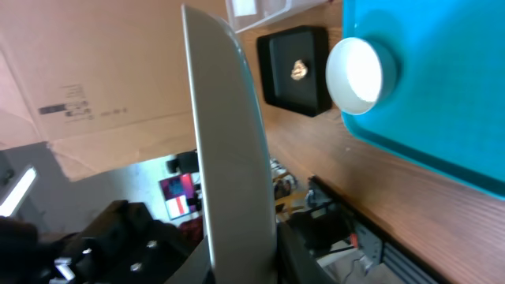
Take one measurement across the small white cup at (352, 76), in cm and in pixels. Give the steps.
True size ≈ 11.8 cm
Opposite edges: (331, 95), (386, 49)
Size in the image = √((386 - 331)² + (95 - 49)²) = 72 px
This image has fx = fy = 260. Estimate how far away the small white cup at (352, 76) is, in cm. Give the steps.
Distance from the camera = focal length × true size / size in the image = 260 × 11.8 / 72 = 42.6 cm
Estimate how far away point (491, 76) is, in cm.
27.6
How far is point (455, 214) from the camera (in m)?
0.354
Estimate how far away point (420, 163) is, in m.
0.365
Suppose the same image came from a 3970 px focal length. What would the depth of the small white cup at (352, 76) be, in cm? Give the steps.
Distance from the camera = focal length × true size / size in the image = 3970 × 11.8 / 72 = 650.6 cm
